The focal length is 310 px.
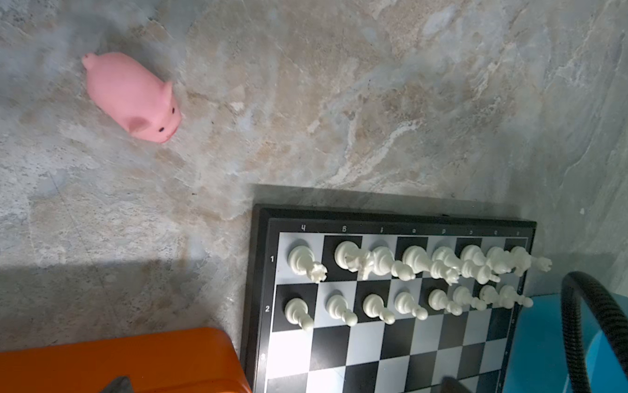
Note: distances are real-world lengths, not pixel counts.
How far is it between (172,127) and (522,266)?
0.934ft

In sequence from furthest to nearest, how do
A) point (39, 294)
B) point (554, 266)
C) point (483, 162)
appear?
point (554, 266) > point (483, 162) > point (39, 294)

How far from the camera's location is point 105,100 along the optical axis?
0.144 m

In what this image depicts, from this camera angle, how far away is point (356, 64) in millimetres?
231

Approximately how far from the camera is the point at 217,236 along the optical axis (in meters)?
0.199

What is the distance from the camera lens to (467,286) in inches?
11.45

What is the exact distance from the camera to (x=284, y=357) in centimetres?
21.4

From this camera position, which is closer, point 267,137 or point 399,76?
point 267,137

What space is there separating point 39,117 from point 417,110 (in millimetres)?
248

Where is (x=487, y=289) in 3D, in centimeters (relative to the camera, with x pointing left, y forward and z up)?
(-15.3, 29.6, -7.9)

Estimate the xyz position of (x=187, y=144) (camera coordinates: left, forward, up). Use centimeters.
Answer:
(7.6, 18.4, 2.8)

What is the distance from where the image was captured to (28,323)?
0.156 metres

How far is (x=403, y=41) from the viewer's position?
0.811 feet

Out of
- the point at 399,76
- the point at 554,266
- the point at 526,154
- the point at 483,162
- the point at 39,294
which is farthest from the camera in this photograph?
the point at 554,266

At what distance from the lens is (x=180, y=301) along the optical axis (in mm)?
192

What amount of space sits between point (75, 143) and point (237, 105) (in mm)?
91

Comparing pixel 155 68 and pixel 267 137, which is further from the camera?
pixel 267 137

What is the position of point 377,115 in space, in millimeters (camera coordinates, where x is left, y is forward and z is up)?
(-45, 244, 56)

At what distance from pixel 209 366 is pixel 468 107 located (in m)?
0.273

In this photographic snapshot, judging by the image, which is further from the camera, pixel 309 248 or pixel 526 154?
pixel 526 154

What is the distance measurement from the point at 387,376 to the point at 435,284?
8.1 cm

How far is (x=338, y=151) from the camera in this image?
233 mm

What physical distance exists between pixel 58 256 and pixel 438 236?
0.861 ft
